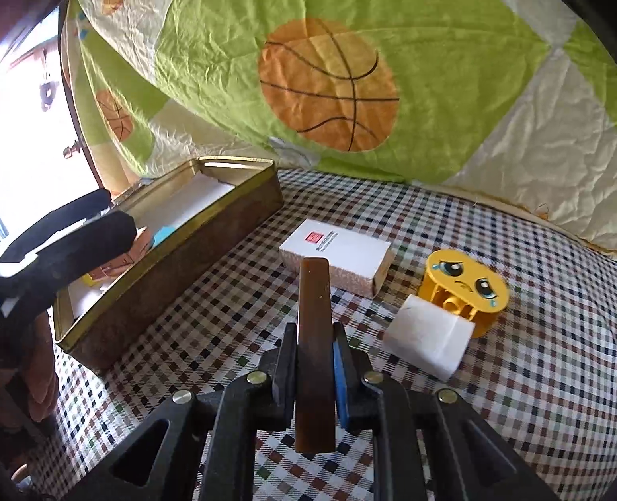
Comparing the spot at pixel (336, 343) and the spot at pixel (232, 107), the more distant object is the spot at pixel (232, 107).
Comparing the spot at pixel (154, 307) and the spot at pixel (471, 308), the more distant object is the spot at pixel (154, 307).
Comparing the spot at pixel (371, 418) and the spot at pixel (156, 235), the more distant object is the spot at pixel (156, 235).
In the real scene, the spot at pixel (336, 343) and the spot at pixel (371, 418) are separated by 4 centimetres, point to point.
